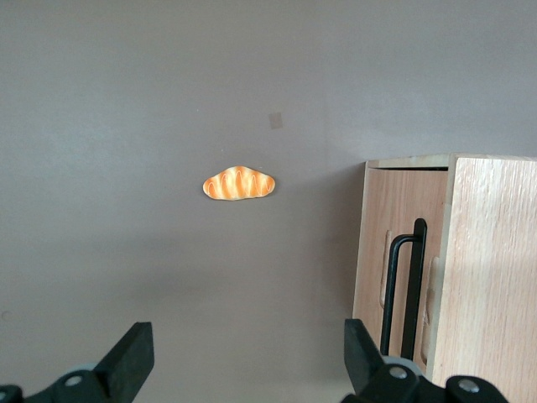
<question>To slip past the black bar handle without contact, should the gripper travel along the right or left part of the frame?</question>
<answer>left</answer>
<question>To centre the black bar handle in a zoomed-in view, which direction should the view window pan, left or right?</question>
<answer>right</answer>
